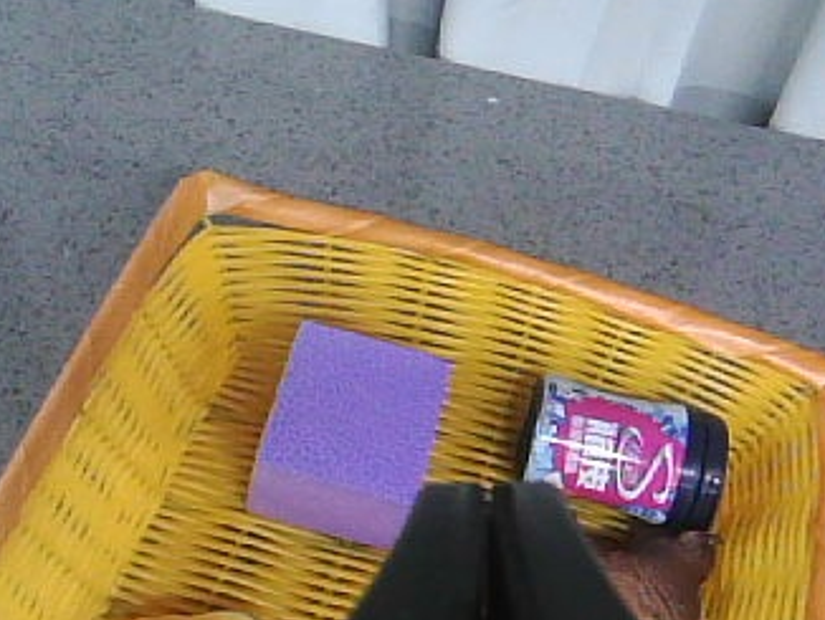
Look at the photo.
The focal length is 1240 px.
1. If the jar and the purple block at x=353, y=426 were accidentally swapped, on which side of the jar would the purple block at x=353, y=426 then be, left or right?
right
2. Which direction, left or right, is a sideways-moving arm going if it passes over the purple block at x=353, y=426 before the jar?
right
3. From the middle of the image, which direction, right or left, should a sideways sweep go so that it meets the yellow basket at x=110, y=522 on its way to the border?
left
